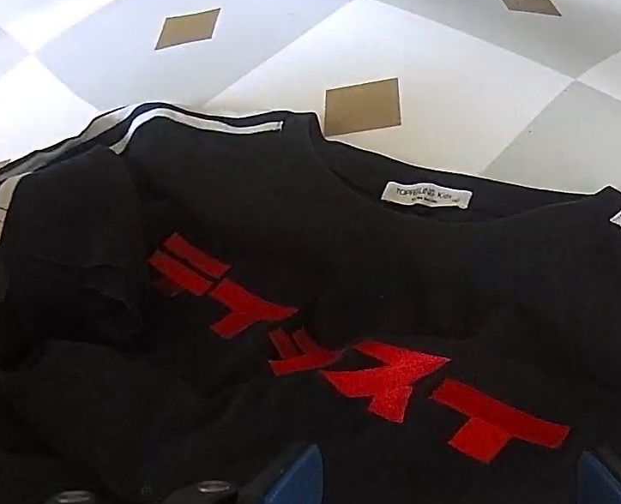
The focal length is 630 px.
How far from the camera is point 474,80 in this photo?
0.392 meters

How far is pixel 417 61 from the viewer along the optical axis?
408 mm

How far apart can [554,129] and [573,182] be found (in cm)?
5.1

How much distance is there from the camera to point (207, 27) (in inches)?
18.21

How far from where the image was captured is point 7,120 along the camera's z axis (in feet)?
1.392

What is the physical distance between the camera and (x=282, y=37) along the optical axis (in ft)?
1.444

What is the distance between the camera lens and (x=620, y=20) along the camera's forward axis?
1.448 ft

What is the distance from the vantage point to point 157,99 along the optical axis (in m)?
0.416

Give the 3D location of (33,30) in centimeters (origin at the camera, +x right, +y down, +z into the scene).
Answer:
(-25.0, -19.3, 50.1)

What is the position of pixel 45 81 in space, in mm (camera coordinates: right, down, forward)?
(-205, -129, 446)

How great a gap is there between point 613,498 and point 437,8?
1.425 ft

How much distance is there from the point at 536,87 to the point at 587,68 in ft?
0.174

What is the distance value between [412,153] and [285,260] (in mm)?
107

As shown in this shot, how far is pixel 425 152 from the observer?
0.344m
